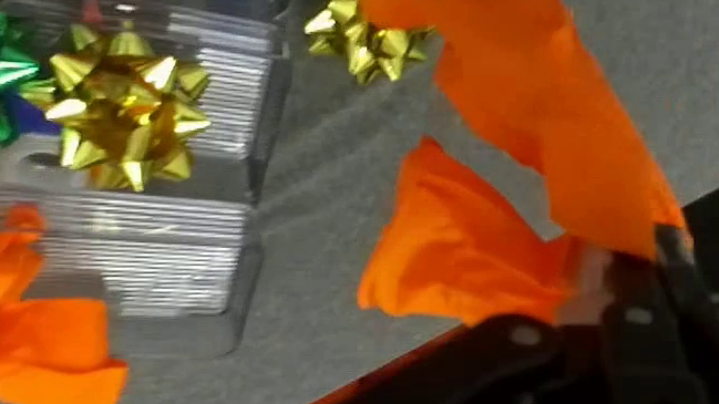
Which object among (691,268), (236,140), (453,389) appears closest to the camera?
(453,389)

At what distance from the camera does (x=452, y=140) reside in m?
0.49

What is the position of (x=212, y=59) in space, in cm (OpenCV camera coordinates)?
(-6.7, -6.7, 39.5)

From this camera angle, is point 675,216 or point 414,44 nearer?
point 675,216

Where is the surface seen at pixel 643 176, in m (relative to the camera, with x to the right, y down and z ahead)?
(0.054, -0.005, 0.150)

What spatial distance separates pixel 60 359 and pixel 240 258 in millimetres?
86

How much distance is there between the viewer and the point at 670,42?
0.47m

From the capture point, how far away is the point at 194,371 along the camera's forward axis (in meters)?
0.57

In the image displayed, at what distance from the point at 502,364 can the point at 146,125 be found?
0.27 meters

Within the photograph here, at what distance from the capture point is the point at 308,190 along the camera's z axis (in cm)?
49.1

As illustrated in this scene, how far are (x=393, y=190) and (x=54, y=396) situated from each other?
0.21 meters

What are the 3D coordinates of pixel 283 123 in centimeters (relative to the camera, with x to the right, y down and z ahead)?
(-4.0, -4.3, 45.7)

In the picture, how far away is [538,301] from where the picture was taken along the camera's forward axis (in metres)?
0.16

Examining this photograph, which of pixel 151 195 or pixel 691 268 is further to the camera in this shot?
pixel 151 195

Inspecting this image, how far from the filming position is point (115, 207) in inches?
14.51

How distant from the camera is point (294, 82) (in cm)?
44.0

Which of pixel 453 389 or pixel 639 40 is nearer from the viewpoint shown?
pixel 453 389

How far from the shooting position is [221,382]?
22.89 inches

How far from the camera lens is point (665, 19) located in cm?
45.8

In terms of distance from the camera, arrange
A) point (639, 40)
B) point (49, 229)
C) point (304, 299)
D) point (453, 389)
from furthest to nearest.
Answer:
1. point (304, 299)
2. point (639, 40)
3. point (49, 229)
4. point (453, 389)

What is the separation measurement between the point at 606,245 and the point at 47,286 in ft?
0.96

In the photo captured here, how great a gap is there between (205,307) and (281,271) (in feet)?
0.38

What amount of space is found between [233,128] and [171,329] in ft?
0.34
